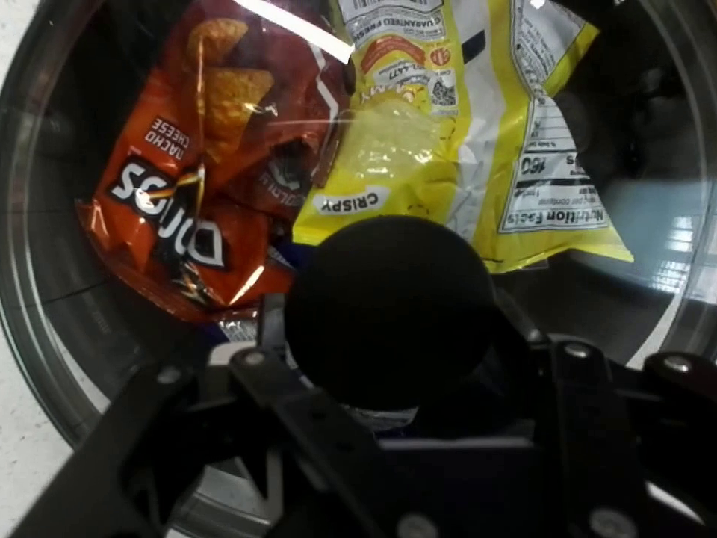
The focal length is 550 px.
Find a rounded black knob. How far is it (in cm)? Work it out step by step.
Position in the image: (389, 314)
Edge pixels: (324, 240), (455, 385)
Apparent size = √((455 − 324)² + (385 − 240)²) = 195 px
Real size ≈ 5.4 cm
Distance from the camera = focal length × real size / apparent size = 550 × 5.4 / 195 = 15.2 cm
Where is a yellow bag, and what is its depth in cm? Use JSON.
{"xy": [464, 150], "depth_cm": 18.0}
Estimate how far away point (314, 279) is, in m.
0.150
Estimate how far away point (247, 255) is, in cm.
21.4
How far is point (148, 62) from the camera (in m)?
0.234
